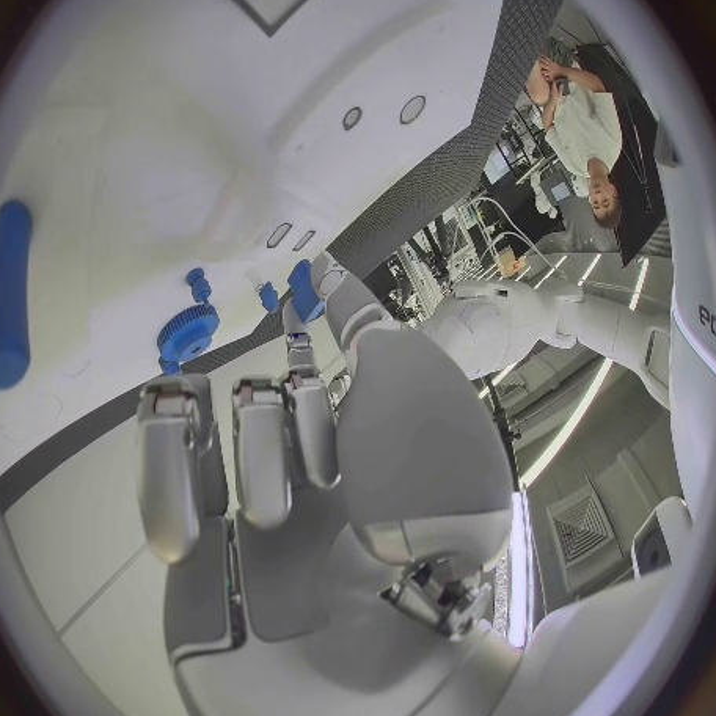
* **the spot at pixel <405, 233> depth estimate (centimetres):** 47.7
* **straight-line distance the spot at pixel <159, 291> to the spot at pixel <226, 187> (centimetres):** 7.4
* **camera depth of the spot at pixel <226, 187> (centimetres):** 8.3
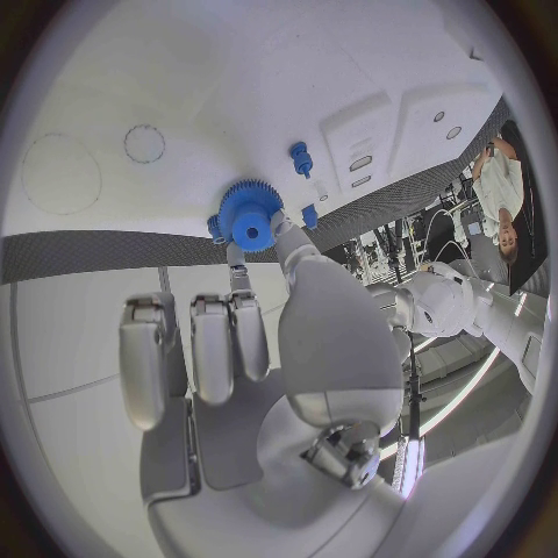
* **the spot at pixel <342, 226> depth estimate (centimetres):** 36.6
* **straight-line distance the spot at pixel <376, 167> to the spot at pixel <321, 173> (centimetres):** 6.6
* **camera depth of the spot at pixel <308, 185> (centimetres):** 15.7
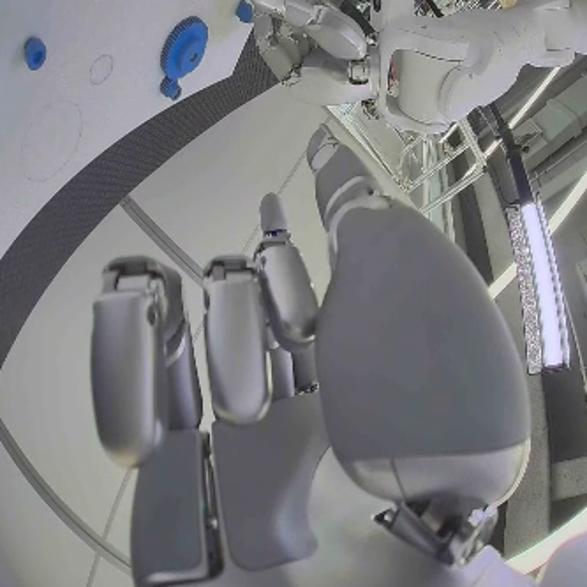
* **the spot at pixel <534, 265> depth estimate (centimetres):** 40.1
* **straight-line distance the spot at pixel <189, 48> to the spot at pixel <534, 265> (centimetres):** 77.6
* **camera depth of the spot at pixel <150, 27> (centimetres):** 14.1
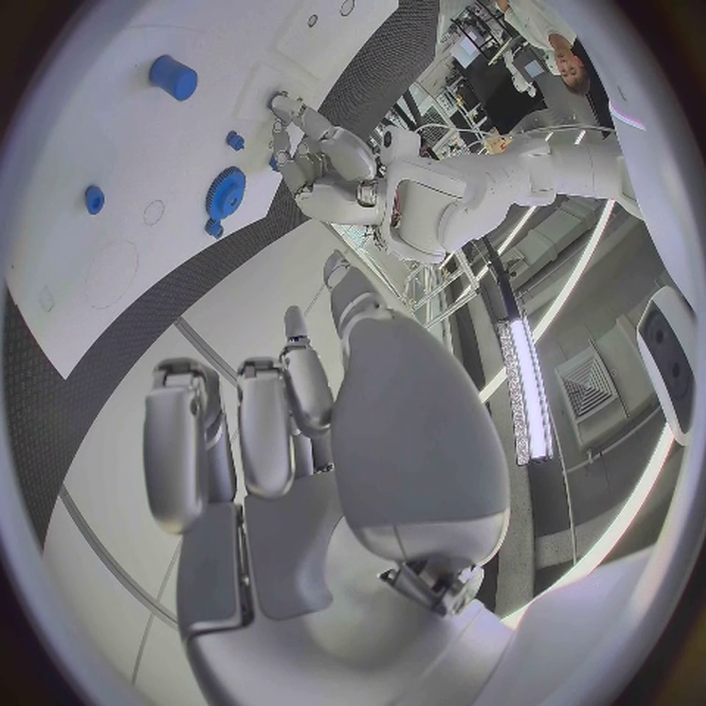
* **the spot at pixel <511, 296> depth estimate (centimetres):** 54.3
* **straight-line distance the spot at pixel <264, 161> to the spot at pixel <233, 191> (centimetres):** 7.6
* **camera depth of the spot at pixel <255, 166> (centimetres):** 22.2
